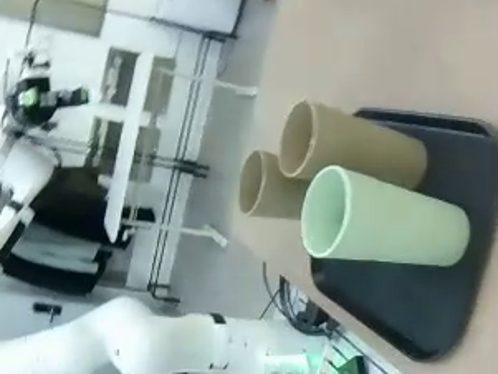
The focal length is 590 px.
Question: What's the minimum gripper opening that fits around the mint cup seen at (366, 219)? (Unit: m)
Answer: 0.073 meters.

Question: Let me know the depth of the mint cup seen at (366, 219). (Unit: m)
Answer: 0.515 meters.

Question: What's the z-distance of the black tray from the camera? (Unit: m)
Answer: 0.628 meters.

